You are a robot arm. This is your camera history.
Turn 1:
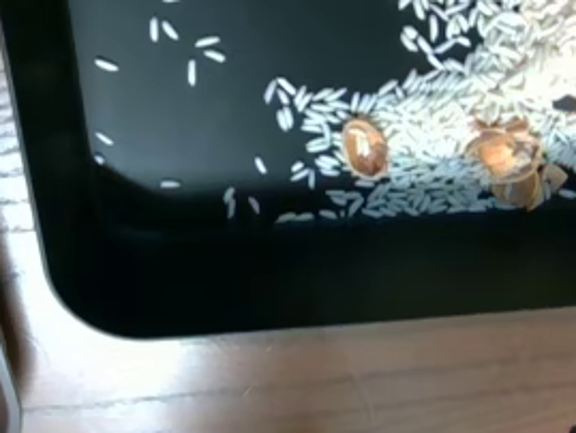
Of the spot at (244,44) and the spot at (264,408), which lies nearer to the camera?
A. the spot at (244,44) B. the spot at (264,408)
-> A
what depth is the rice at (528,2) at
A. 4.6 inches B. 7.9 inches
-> B
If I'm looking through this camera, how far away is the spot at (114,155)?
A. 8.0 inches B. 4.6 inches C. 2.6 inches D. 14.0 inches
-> A
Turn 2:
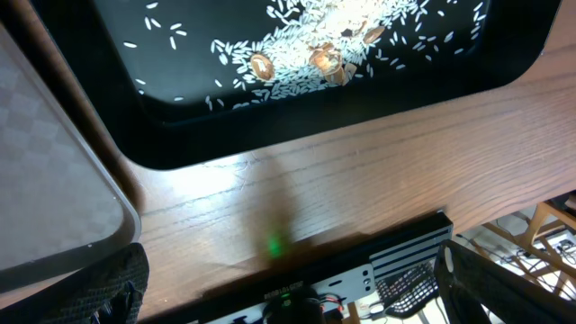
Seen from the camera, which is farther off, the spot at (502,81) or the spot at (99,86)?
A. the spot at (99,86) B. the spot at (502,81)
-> B
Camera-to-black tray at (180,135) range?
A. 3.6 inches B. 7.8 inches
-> B
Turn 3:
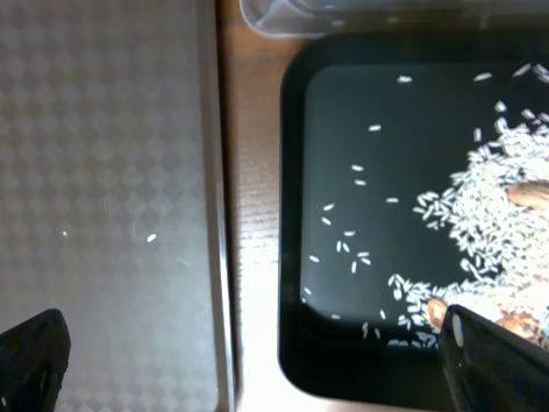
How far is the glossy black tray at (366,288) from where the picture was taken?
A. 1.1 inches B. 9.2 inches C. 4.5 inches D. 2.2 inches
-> B
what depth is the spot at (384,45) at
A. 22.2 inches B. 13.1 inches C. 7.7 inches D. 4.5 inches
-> C
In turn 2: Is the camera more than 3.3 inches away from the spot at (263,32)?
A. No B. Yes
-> B
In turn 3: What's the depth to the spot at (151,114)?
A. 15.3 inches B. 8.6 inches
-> B
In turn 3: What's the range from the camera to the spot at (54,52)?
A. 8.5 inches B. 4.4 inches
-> A
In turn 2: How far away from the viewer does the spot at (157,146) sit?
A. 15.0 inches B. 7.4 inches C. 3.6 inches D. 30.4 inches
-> B
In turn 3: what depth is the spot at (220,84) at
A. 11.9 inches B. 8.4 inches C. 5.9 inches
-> B
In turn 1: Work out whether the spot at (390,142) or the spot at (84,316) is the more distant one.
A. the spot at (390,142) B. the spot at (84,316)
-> A
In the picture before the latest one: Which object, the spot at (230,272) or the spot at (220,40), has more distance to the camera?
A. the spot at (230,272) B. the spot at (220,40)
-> A
